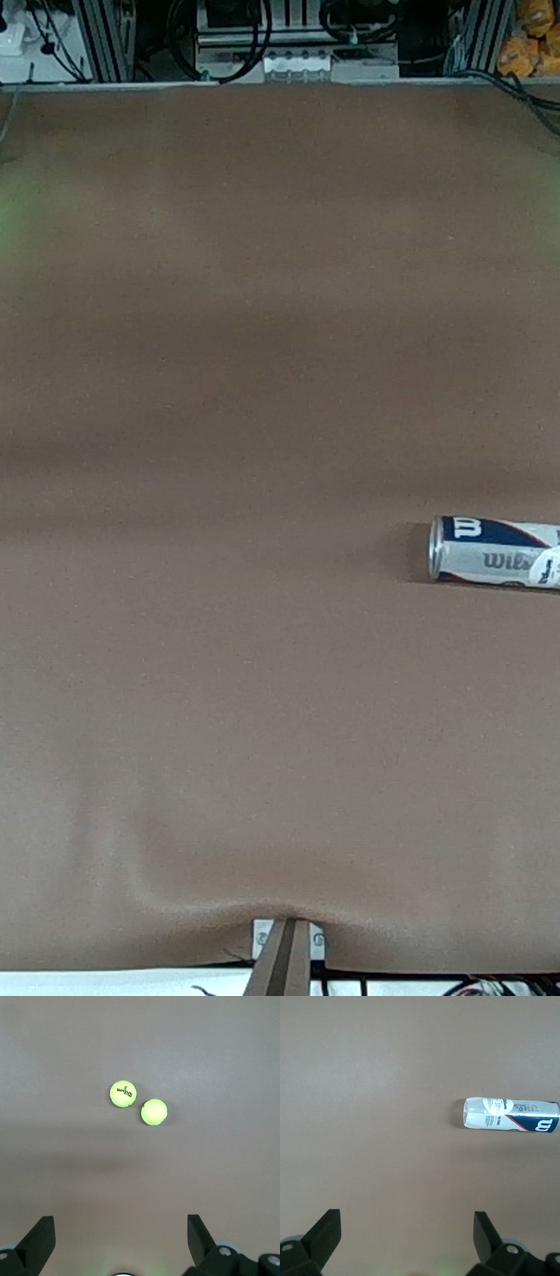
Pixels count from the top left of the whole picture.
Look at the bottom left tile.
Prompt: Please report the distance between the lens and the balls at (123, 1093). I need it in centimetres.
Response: The camera is 55.7 cm from the balls at (123, 1093).

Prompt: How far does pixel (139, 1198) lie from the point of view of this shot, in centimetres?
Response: The camera is 66.8 cm from pixel (139, 1198).

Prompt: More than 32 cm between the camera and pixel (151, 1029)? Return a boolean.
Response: true

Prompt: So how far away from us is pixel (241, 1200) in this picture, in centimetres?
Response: About 65.9 cm.

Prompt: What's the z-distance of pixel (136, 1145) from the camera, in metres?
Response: Roughly 0.641 m from the viewpoint.

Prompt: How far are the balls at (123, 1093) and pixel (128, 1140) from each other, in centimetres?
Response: I get 14.3 cm.

